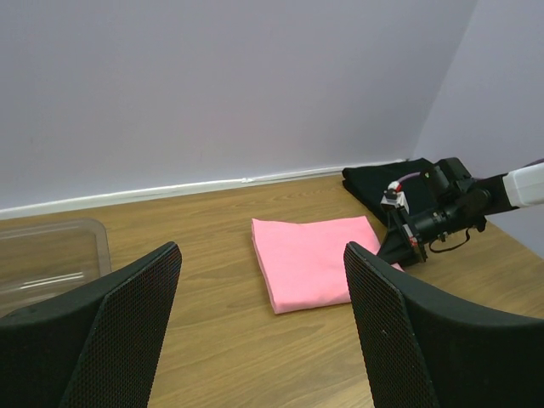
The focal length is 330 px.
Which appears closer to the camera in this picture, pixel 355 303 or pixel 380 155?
pixel 355 303

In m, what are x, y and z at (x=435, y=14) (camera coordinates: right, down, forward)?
(0.388, -0.470, 0.792)

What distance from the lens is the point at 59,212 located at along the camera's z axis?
25.20 inches

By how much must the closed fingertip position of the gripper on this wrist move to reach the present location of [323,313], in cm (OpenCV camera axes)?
(8.4, 15.0, 37.9)

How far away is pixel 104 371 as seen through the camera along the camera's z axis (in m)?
0.083

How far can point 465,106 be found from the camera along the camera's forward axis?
34.83 inches

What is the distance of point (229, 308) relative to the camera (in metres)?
0.510

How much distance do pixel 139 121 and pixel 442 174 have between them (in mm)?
570

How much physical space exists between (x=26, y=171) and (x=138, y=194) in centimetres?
19.8

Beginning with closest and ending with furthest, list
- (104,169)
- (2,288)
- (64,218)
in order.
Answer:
1. (2,288)
2. (64,218)
3. (104,169)

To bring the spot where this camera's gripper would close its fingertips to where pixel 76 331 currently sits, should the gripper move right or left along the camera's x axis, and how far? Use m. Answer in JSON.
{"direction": "left", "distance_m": 0.037}

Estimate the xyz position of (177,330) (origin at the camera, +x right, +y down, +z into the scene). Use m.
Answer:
(-0.138, 0.172, 0.468)

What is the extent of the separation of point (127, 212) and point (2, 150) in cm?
22.7

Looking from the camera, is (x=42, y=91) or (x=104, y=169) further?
(x=104, y=169)

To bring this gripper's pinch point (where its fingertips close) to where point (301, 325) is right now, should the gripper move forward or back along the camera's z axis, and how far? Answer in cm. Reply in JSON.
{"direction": "forward", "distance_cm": 35.6}

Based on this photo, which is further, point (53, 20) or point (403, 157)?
point (403, 157)

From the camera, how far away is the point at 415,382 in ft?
0.247

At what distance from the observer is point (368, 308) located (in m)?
0.111

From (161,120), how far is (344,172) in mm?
457

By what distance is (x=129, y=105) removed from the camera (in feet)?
2.022

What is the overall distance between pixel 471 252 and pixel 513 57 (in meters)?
0.470

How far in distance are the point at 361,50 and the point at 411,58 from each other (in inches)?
6.59

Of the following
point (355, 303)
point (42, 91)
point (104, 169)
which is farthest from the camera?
point (104, 169)

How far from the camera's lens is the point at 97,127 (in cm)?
61.4

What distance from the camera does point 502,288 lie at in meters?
0.632

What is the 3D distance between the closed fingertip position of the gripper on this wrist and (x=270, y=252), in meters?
0.471

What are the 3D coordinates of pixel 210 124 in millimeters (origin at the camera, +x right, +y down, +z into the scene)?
(-137, -180, 708)
